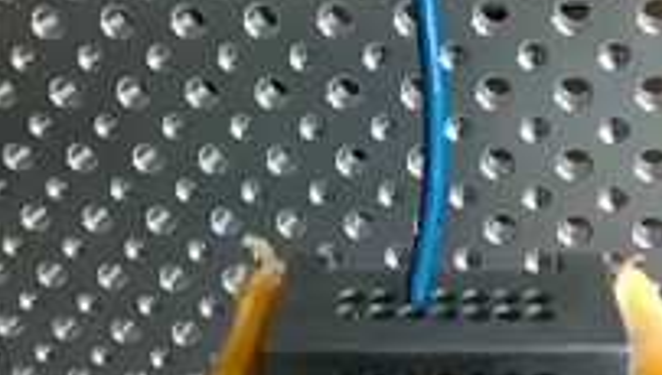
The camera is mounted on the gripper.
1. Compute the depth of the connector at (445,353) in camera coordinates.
Somewhere near 10.7 cm.
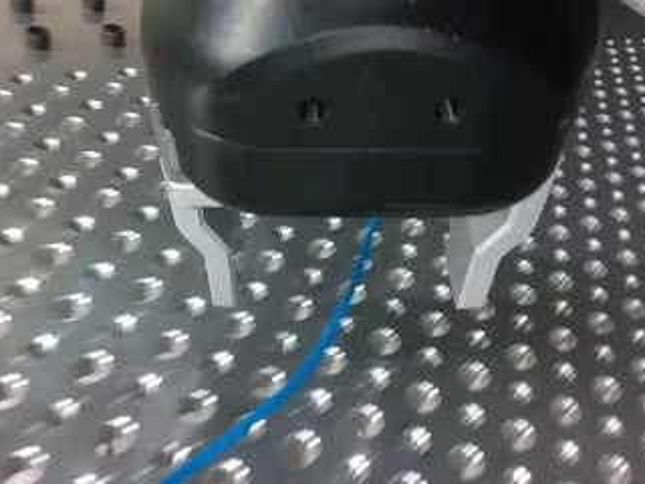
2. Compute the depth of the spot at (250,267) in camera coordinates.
Somewhere near 19.2 cm.
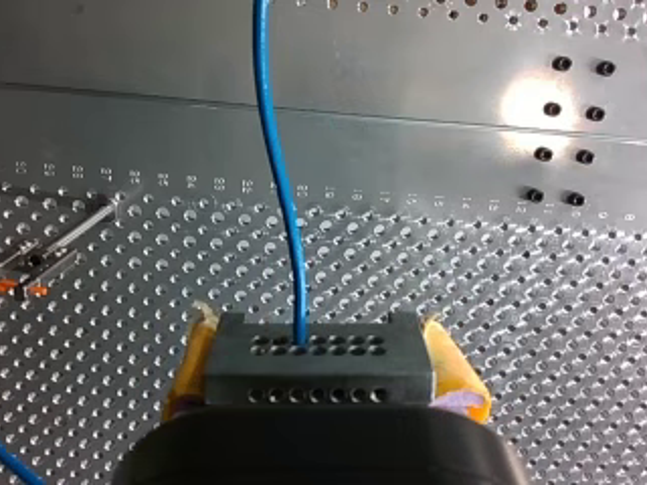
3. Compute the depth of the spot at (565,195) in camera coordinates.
Somewhere near 44.7 cm.
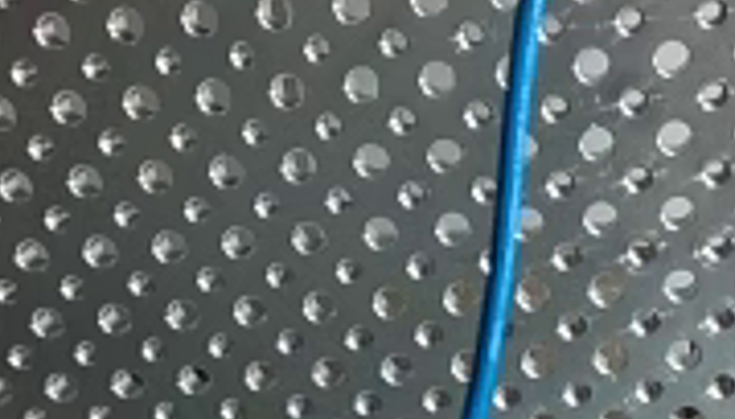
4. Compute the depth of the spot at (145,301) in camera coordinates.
Somewhere near 35.4 cm.
